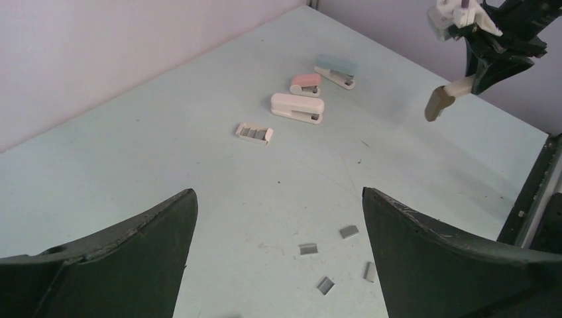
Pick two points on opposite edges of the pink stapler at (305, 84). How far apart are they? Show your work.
True size ≈ 5.9 cm
Opposite edges: (291, 83), (318, 85)
Size in pixels = √((318 − 291)² + (85 − 83)²) = 27 px
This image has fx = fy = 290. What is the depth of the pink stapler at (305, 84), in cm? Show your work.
Distance from the camera = focal length × true size ÷ size in pixels = 290 × 5.9 ÷ 27 = 63.4 cm
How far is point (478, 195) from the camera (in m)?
0.508
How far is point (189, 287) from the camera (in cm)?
39.0
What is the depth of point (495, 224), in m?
0.477
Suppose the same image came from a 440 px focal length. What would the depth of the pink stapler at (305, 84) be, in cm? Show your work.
Distance from the camera = focal length × true size ÷ size in pixels = 440 × 5.9 ÷ 27 = 96.1 cm
